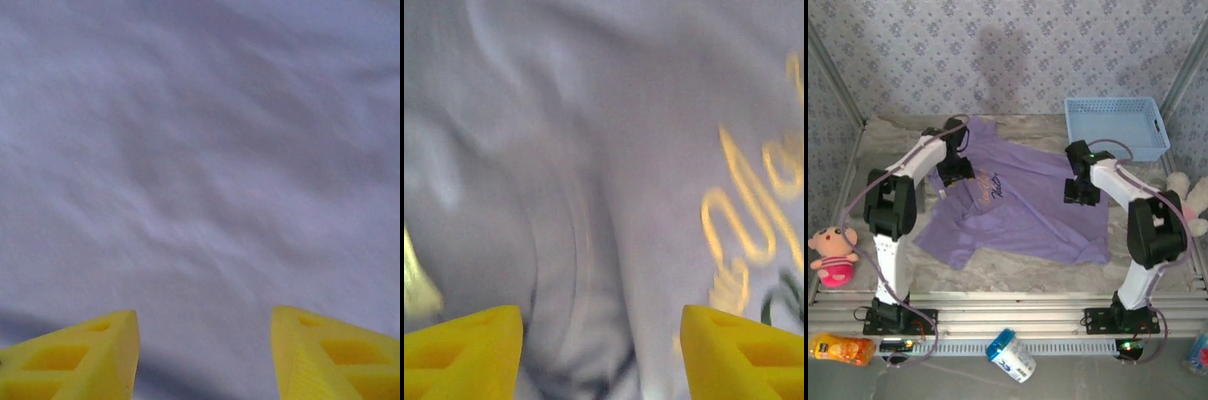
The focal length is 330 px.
**Question:** How far is the orange-and-dark lettering near (766, 225) from the end effector fingertips, in mm?
**Answer:** around 95mm

